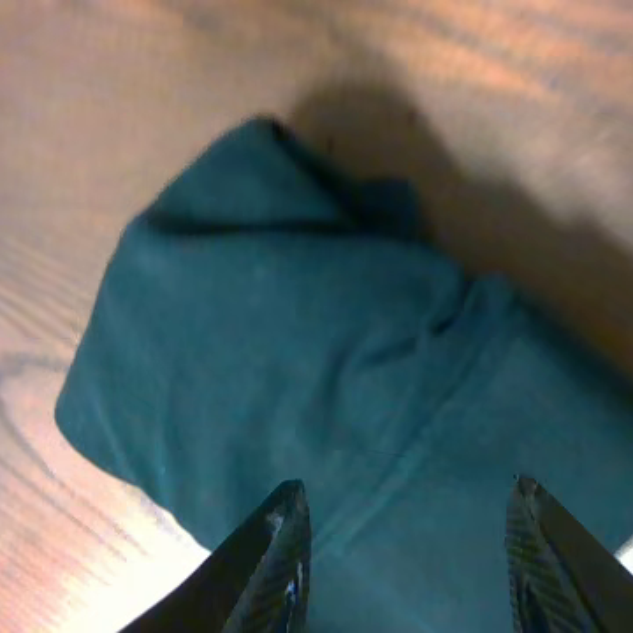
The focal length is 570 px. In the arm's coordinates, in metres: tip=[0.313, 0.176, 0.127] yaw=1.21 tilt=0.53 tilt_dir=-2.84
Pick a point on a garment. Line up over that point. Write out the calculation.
Garment: pixel (299, 352)
Spot straight below the gripper: (500, 421)
Error right in the picture ~ -0.071 m
Error up in the picture ~ 0.019 m
Picture right, in the arm's axes = (cos(yaw), sin(yaw)) = (cos(1.21), sin(1.21)) = (0.353, 0.936)
Picture up, in the arm's axes = (-sin(yaw), cos(yaw)) = (-0.936, 0.353)
Move = error right * picture right + error up * picture up = -0.071 * (0.353, 0.936) + 0.019 * (-0.936, 0.353) = (-0.043, -0.060) m
Target = tip + move = (0.313, 0.176) + (-0.043, -0.060) = (0.270, 0.116) m
Distance to move = sqrt((-0.043)**2 + (-0.060)**2) = 0.074 m
Already lined up (within 0.02 m)? 0.074 >= 0.02, so no
